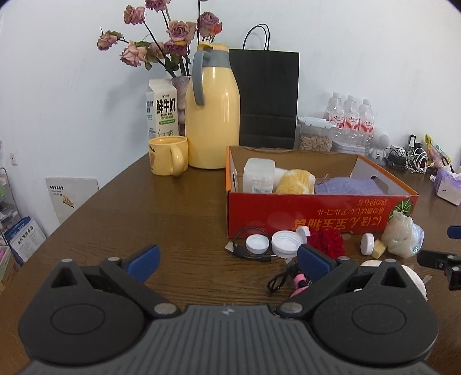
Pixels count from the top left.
### If a tool sweeps the mug located at (168, 155) rightward in the camera image, does the mug located at (168, 155) get closer to the yellow plush toy located at (295, 181)?
yes

### If a robot misplaced the mug located at (168, 155) onto the yellow plush toy located at (295, 181)'s location, which direction in the image fixes it, right or left?
left

### For a close-range photo scan at the same distance, which of the white round lid located at (256, 242) or the mug located at (168, 155) would take more shots to cover completely?
the mug

### Dragging both straight at the camera, does the mug located at (168, 155) reach it after the white round lid located at (256, 242)?
yes

### In a smallest-to-largest lineup, would putting the mug located at (168, 155) after the white round lid located at (256, 242) be a mistake?
no

### If a banner gradually covered the image from the top down, which of the white round lid located at (256, 242) or the mug located at (168, 155) would be hidden first?
the mug

